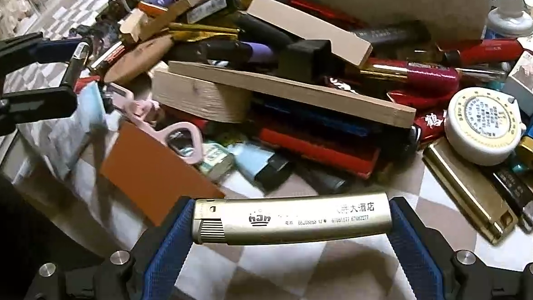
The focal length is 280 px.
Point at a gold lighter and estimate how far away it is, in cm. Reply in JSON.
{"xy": [290, 217], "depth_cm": 10.6}
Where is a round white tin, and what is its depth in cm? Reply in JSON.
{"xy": [483, 125], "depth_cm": 13.7}
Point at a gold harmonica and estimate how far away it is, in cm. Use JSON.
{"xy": [467, 190], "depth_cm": 13.1}
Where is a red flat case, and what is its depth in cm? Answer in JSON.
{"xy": [317, 147], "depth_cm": 15.5}
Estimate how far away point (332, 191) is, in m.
0.150
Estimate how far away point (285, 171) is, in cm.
16.0
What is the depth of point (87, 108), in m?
0.219
